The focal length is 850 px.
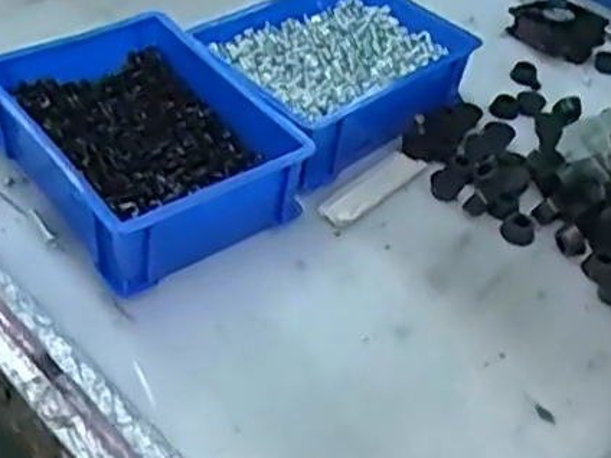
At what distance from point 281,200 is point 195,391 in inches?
5.48

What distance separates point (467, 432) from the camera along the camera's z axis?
0.482m

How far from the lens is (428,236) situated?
0.589 meters

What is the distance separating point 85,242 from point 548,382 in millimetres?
296

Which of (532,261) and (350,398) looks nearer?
(350,398)

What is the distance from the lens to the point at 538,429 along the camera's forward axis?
0.486 metres

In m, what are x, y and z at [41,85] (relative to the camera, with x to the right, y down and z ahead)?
(-0.182, -0.099, 0.593)

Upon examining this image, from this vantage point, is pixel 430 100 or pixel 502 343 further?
pixel 430 100

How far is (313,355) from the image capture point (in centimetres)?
50.8

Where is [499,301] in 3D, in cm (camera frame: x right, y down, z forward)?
(12.6, 4.7, 54.8)

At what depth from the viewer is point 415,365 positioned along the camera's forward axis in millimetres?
514

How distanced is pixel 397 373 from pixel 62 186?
0.836 feet

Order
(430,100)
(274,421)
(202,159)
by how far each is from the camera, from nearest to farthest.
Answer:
(274,421), (202,159), (430,100)

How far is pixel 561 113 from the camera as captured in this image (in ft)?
2.283

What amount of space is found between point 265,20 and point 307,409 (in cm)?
33.0

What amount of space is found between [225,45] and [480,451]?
34.9 cm

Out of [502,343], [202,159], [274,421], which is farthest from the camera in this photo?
[202,159]

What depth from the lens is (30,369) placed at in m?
0.475

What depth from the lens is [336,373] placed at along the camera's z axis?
0.501m

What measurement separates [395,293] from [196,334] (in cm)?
12.9

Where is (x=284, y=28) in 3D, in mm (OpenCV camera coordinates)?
(-17, -163, 679)

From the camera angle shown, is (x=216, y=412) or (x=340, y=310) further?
(x=340, y=310)
